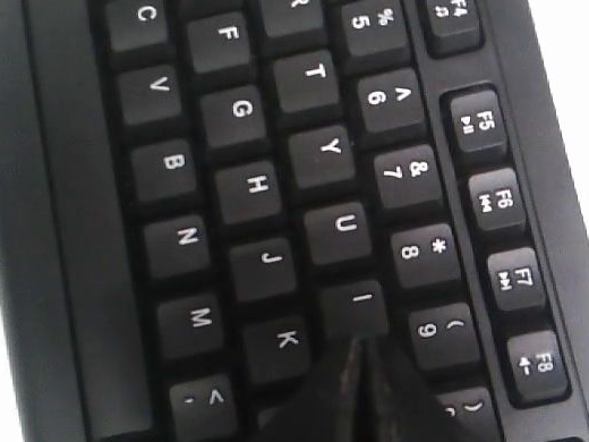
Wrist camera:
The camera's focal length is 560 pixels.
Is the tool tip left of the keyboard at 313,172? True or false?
False

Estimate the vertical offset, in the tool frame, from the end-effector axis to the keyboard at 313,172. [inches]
Up: 1.7 in

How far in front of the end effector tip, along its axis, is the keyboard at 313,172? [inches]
1.3 in

